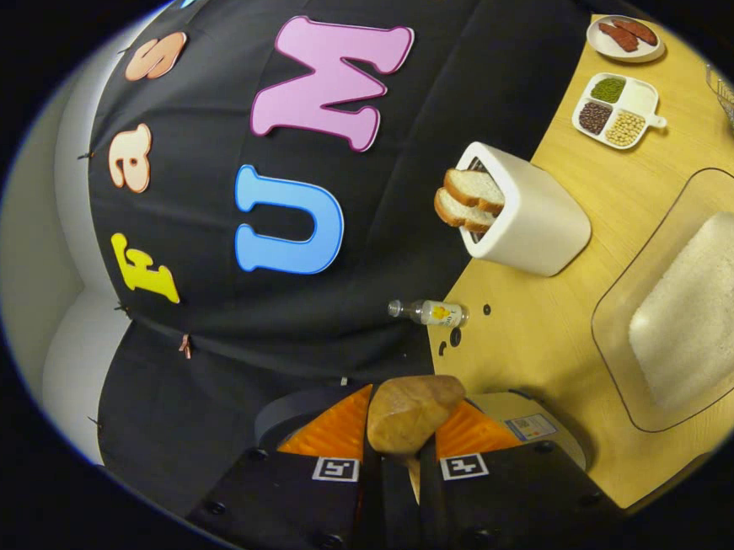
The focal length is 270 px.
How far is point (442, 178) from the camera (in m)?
0.59
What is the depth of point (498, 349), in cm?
49.9
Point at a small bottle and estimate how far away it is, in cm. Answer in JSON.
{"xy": [429, 312], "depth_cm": 60.8}
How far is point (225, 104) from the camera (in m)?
0.41
